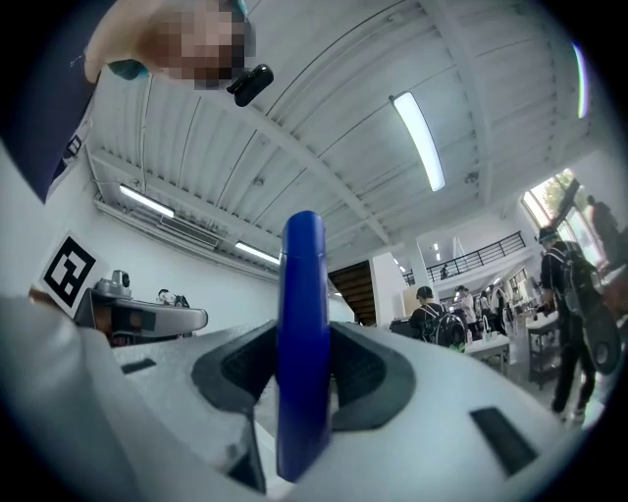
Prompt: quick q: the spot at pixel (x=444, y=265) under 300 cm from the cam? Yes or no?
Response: no

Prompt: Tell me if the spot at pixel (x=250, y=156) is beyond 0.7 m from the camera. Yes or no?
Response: yes

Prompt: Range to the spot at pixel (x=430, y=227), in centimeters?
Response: 213.4

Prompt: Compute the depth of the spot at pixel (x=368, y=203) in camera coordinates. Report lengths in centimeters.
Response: 209.6

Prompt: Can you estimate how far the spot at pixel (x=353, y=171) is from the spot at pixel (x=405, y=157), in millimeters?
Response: 658

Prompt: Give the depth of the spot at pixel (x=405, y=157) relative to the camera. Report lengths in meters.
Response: 1.390

